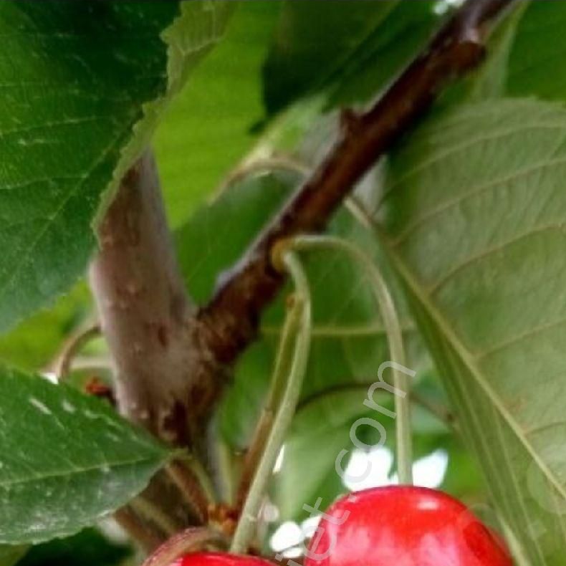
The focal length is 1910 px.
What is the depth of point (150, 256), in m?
0.223
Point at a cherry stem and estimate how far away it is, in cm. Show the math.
Pixel: (285, 395)
Opposite edges: (244, 552), (299, 260)
Size in the image = √((299 - 244)² + (552 - 260)²) = 297 px
True size ≈ 3.2 cm
Depth = focal length × true size / size in the image = 1910 × 3.2 / 297 = 20.6 cm
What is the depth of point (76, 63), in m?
0.199
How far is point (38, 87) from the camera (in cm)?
19.6
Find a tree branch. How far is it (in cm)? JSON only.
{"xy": [228, 324], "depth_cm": 22.9}
